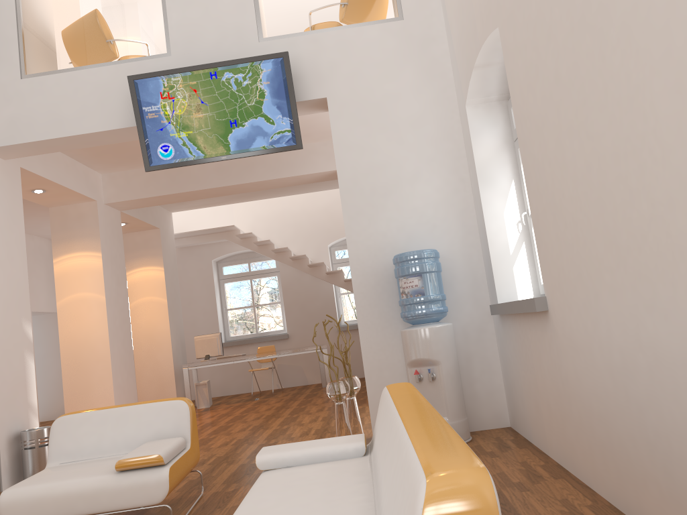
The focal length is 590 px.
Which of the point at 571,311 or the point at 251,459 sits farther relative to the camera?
the point at 251,459

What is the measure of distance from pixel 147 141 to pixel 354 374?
7.17 meters

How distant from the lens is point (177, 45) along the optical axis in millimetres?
5360

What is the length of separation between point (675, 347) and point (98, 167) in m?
7.14

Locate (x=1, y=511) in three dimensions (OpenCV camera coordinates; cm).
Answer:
(-183, 136, 318)

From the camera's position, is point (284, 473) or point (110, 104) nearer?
point (284, 473)

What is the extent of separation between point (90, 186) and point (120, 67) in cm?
252

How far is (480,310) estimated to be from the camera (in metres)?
4.96

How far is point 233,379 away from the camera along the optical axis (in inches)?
448

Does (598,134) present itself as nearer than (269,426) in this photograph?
Yes

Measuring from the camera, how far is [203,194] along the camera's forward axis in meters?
7.97

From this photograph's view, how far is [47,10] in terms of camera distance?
18.0ft

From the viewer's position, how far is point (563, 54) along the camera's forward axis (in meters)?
2.59

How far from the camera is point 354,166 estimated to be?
5150 mm

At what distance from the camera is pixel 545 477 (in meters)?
3.33

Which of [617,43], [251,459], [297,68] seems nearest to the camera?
[617,43]

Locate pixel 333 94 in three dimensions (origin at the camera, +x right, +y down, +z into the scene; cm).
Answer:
(-9, -143, 523)

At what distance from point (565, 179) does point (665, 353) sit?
1011 millimetres

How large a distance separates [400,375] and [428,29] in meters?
3.02

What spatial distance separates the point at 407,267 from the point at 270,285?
9.31 meters

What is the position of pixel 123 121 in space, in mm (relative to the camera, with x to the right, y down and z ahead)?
(-1961, -1218, 5309)

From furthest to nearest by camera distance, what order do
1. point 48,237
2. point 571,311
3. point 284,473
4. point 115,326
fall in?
point 48,237 → point 115,326 → point 571,311 → point 284,473

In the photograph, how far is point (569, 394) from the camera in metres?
3.18
